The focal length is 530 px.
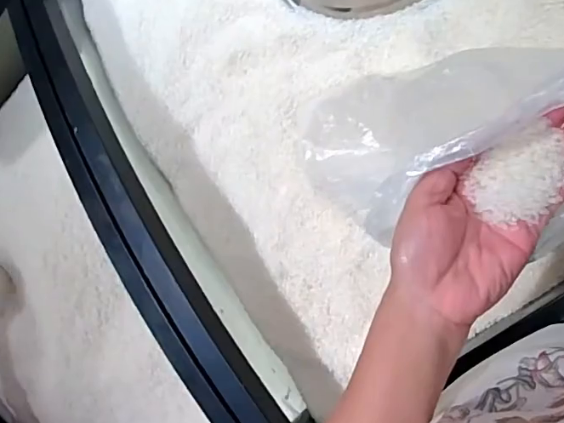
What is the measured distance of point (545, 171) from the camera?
0.28 metres

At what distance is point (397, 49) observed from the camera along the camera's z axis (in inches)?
19.23

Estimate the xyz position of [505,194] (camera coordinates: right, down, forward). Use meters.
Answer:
(0.127, -0.012, 0.283)

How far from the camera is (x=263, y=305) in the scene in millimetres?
557

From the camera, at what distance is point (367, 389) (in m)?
0.30

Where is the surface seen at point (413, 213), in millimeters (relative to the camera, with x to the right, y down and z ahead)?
(73, 1, 288)

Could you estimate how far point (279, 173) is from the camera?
1.808ft

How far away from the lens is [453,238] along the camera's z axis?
282mm

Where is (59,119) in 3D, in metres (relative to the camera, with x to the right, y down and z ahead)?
(-0.258, -0.111, 0.554)

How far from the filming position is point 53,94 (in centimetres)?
56.1

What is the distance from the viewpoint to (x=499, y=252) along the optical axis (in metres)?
0.28

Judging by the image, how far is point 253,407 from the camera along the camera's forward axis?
18.51 inches

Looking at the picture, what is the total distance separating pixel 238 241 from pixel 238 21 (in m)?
0.24
